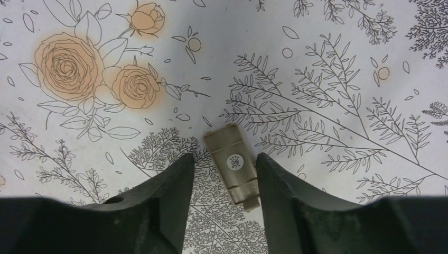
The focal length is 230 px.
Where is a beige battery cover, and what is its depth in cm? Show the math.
Pixel: (224, 142)
Endpoints: (220, 175), (252, 160)
Apparent size = √((252 − 220)² + (175 − 160)²) = 35 px
Physical size ≈ 2.4 cm
Distance from the camera = focal length × physical size ÷ apparent size = 230 × 2.4 ÷ 35 = 15.8 cm
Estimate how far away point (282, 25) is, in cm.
13.2
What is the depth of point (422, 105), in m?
0.146
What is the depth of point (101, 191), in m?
0.156
